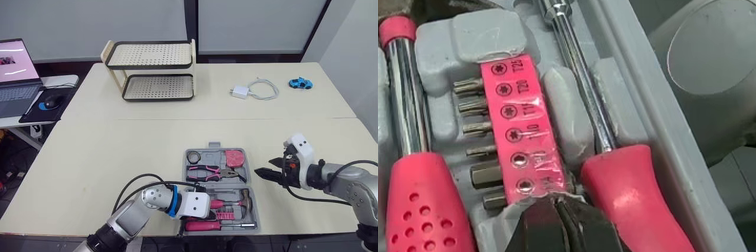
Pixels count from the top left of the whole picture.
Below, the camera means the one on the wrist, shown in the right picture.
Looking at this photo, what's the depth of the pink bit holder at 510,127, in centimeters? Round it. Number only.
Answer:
11
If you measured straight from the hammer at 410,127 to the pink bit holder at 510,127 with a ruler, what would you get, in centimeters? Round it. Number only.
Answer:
3
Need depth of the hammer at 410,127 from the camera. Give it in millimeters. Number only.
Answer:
110
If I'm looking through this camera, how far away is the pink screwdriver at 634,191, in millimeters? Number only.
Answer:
92
